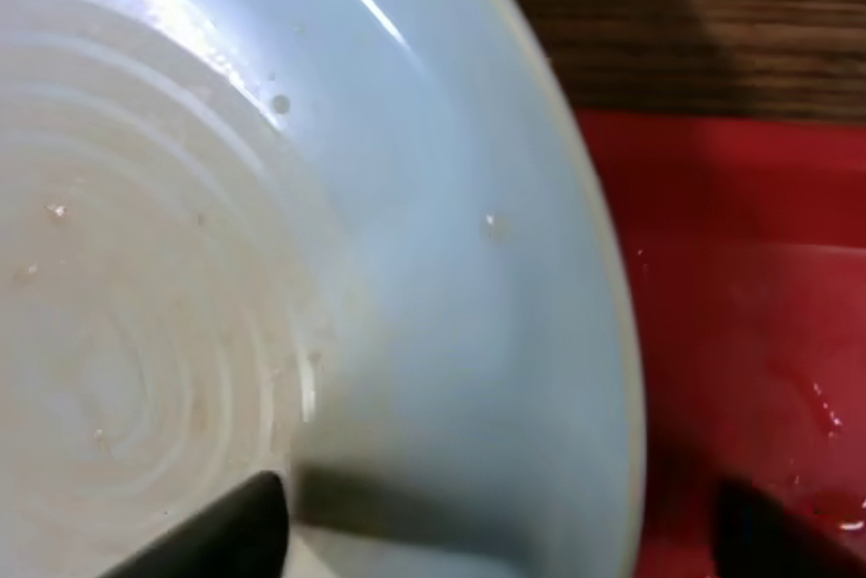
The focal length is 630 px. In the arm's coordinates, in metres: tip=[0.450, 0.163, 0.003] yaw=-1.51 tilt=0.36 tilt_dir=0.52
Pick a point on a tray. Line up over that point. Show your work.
Tray: pixel (853, 353)
Where the gripper would land: (506, 482)
Error right in the picture ≈ 0.051 m
Error up in the picture ≈ 0.023 m
Picture right, in the arm's axes = (cos(yaw), sin(yaw)) = (cos(-1.51), sin(-1.51)) = (0.061, -0.998)
Picture up, in the arm's axes = (-sin(yaw), cos(yaw)) = (0.998, 0.061)
Move = error right × picture right + error up × picture up = 0.051 × (0.061, -0.998) + 0.023 × (0.998, 0.061) = (0.026, -0.049) m
Goal = tip + move = (0.450, 0.163) + (0.026, -0.049) = (0.476, 0.114) m
Length of the move = √(0.026² + (-0.049)²) = 0.055 m
Lined up already (within 0.02 m)? 0.055 ≥ 0.02, so no
